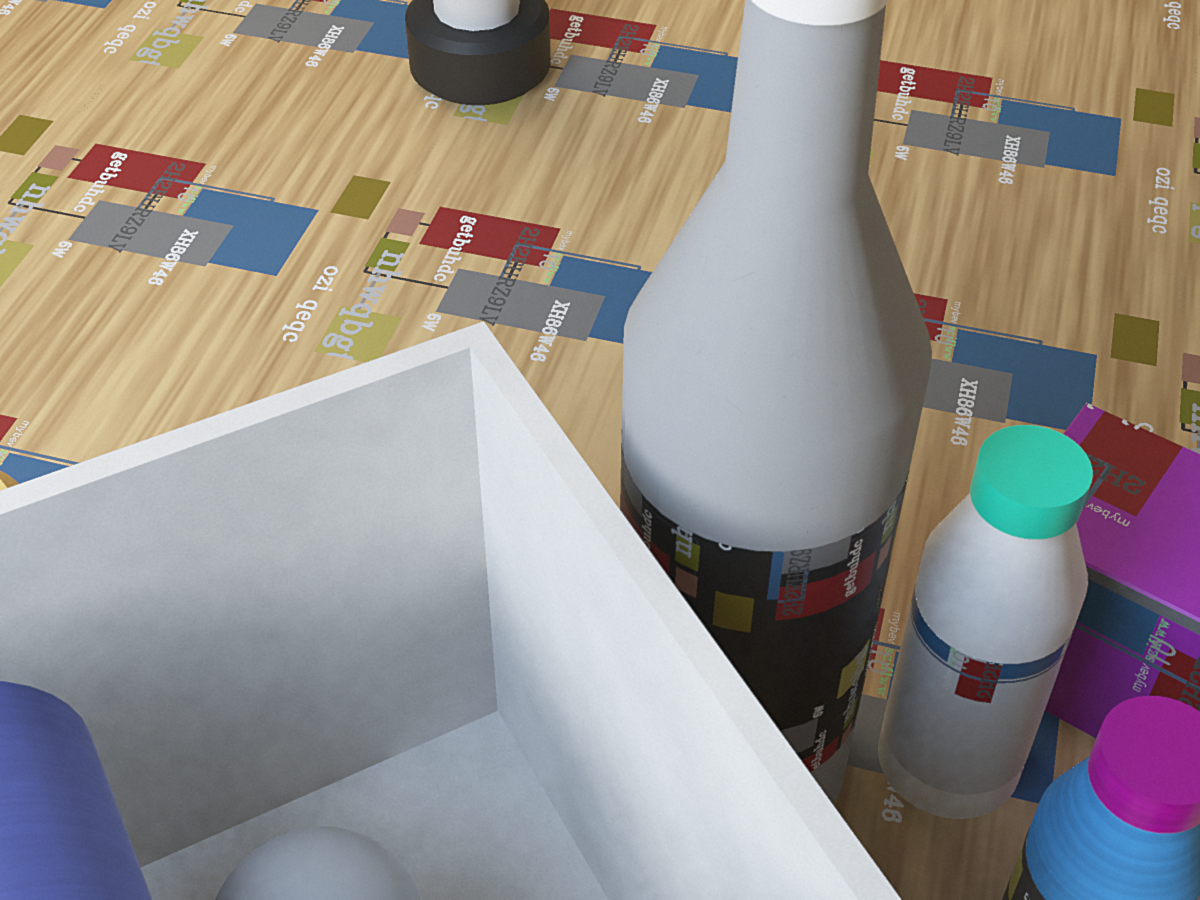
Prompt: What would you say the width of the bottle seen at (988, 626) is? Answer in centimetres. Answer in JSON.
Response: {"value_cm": 4.5}

